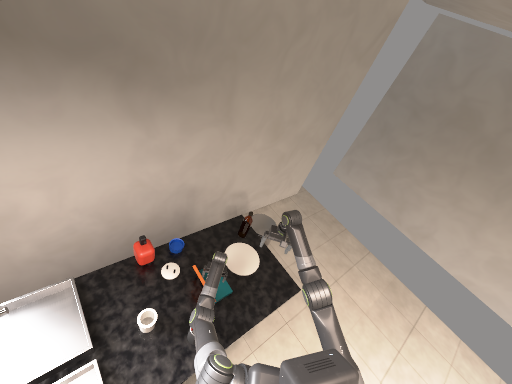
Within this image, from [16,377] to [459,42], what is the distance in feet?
15.751

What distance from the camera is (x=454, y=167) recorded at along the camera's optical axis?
329.1 cm

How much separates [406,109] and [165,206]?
3635mm

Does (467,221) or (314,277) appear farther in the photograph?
(467,221)

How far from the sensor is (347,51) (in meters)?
2.217

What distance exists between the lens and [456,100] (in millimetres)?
3107

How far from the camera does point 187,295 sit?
55.22 inches

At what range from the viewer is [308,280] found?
2.872 feet

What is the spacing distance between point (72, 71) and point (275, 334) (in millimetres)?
2472

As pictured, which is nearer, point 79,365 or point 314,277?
point 314,277

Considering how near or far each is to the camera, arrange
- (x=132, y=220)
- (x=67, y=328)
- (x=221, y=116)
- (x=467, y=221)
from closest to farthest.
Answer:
(x=67, y=328) → (x=221, y=116) → (x=132, y=220) → (x=467, y=221)

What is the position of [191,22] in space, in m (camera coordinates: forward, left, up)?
(1.272, 0.345, 0.906)

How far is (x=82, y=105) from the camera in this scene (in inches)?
48.45

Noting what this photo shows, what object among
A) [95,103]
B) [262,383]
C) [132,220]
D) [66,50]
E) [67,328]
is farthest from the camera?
[132,220]

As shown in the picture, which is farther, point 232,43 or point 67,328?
point 232,43

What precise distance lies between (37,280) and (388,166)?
4.558 m

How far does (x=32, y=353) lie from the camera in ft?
3.388

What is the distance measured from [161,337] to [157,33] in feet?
5.098

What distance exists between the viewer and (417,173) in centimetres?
364.7

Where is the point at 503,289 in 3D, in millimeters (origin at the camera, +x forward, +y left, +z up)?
(3214, -3344, -1317)

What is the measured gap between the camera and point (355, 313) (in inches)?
105.49

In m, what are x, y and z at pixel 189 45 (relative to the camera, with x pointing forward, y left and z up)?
(1.345, 0.376, 0.828)

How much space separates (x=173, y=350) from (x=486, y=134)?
403.9cm
